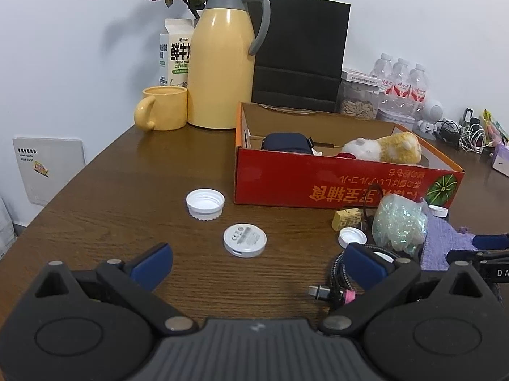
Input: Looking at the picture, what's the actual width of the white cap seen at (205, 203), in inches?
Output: 1.5 in
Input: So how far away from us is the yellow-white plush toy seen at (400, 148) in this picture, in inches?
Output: 14.8 in
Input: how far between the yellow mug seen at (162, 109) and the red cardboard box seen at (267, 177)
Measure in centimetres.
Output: 30.9 cm
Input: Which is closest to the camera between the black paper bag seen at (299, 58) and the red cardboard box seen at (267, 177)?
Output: The red cardboard box
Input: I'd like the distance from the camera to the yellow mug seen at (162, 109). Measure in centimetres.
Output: 49.2 cm
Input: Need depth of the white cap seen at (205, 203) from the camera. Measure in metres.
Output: 0.282 m
